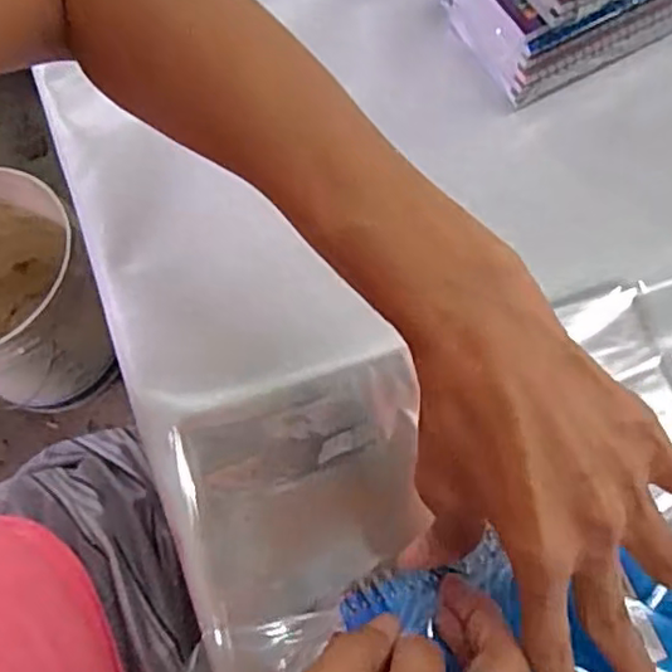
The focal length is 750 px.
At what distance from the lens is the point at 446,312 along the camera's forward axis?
0.25 meters

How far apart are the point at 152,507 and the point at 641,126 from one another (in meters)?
0.41

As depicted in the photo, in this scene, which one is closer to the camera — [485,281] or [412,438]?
[485,281]

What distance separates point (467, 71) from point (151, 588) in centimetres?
40.5

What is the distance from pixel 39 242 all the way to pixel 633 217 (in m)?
1.11

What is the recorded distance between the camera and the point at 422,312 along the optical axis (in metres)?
0.26

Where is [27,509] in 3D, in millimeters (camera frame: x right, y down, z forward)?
(-216, 120, 540)

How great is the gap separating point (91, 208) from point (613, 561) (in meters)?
0.36

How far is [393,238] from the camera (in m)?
0.26

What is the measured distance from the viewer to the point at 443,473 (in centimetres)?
27.2

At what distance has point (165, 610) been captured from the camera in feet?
1.70

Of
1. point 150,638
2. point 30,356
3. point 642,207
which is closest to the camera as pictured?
point 642,207

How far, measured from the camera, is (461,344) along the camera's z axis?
0.825ft

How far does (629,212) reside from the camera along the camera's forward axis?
1.438 ft

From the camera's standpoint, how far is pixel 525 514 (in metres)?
0.26

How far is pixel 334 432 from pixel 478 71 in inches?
10.06

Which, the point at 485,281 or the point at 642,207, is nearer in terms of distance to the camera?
the point at 485,281

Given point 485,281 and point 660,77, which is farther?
point 660,77

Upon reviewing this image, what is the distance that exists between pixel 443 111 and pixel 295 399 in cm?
22.0

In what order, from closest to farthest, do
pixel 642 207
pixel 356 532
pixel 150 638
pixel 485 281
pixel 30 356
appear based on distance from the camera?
pixel 485 281 < pixel 356 532 < pixel 642 207 < pixel 150 638 < pixel 30 356

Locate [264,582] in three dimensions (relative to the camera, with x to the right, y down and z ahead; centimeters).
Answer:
(-3.6, 12.3, 39.1)

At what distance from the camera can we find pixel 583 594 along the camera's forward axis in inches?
10.88

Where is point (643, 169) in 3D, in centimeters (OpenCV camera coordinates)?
(18.7, -10.1, 44.9)
